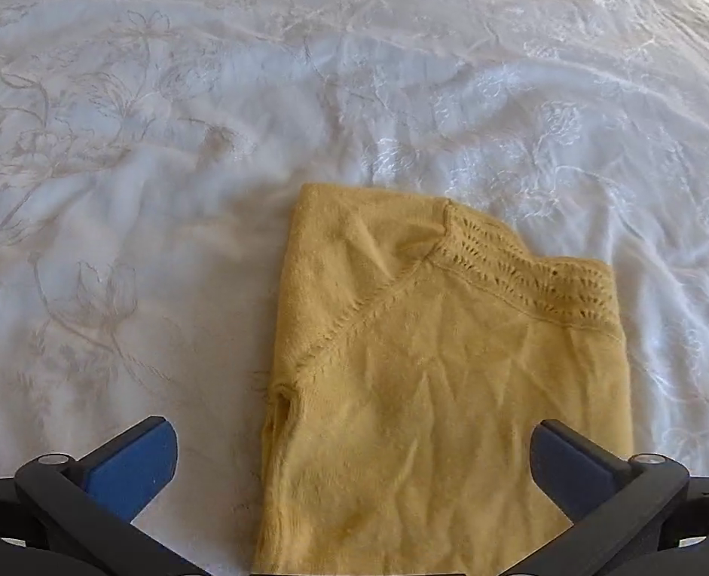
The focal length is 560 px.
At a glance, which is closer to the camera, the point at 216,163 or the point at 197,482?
the point at 197,482

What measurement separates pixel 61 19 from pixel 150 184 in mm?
241

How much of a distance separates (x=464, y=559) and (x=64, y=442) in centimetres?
20.1

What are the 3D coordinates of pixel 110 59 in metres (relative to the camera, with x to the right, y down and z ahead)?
(-0.201, -0.188, 0.402)

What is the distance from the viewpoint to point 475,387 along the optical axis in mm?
285

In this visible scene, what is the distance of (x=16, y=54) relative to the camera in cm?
38.7

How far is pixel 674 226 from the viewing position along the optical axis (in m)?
0.438

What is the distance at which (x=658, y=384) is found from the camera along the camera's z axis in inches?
12.96

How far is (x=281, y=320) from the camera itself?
0.281m

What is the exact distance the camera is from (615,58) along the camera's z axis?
0.583 metres

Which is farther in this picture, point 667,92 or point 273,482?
point 667,92

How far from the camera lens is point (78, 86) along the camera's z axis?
37.9 cm

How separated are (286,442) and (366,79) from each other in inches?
12.79

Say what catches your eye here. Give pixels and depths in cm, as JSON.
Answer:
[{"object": "bed", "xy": [362, 17], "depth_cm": 50.6}]

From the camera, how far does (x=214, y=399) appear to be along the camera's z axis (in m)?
0.276

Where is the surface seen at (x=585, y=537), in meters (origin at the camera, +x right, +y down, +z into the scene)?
(0.033, 0.035, 0.069)

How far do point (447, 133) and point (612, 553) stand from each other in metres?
0.405

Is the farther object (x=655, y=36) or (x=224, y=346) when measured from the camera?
(x=655, y=36)
